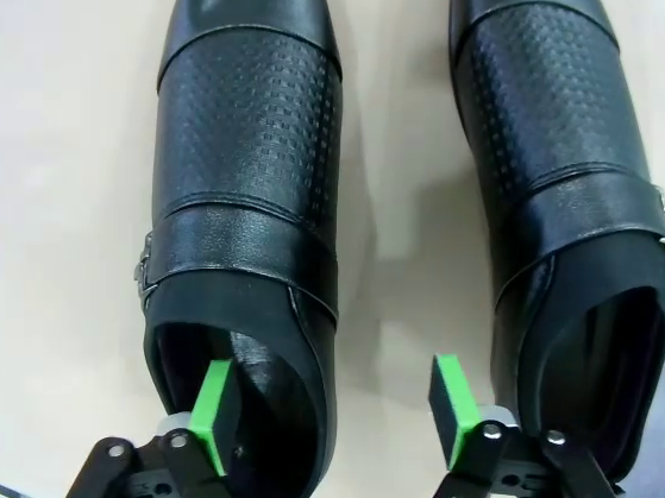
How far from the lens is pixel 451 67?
0.181m

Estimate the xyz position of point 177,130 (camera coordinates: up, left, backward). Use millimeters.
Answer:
(44, 56, -147)

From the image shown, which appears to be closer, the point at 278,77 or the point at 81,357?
the point at 278,77

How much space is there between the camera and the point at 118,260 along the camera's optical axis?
228 millimetres

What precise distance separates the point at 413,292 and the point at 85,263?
0.630 ft

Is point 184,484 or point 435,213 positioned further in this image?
point 435,213

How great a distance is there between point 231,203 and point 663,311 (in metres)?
0.153

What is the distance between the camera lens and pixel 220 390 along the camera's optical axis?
0.384ft

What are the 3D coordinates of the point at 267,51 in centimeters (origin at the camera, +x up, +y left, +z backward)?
(7.3, 2.4, -14.7)

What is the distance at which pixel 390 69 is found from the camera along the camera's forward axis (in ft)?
0.620

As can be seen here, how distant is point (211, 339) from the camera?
14.9 centimetres

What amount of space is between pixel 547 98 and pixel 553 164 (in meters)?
0.026

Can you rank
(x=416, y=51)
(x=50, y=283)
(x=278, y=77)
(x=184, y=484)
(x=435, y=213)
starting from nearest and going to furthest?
(x=184, y=484), (x=278, y=77), (x=416, y=51), (x=435, y=213), (x=50, y=283)

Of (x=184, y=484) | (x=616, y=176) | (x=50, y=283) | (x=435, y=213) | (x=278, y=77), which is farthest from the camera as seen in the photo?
(x=50, y=283)

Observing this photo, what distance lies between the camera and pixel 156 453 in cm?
9.2

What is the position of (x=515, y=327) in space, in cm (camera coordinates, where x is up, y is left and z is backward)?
(-2.6, -6.2, -13.5)

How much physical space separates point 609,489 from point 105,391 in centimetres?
29.0

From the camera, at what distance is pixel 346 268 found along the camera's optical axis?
21.8cm

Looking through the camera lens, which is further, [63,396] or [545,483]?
[63,396]

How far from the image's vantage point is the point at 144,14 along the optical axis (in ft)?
0.619

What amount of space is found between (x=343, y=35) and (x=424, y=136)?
62mm

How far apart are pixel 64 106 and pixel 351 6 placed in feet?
0.551

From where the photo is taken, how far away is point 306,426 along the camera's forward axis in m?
0.146
